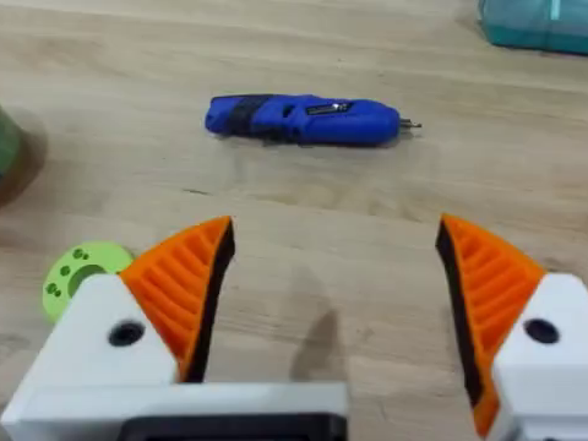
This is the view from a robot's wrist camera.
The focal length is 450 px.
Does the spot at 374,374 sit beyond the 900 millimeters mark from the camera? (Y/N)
N.
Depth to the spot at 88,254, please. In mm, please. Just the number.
419
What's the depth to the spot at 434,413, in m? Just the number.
0.426
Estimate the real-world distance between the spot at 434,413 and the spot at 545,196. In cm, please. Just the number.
24.5
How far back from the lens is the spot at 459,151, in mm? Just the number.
452
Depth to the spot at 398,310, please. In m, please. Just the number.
0.437
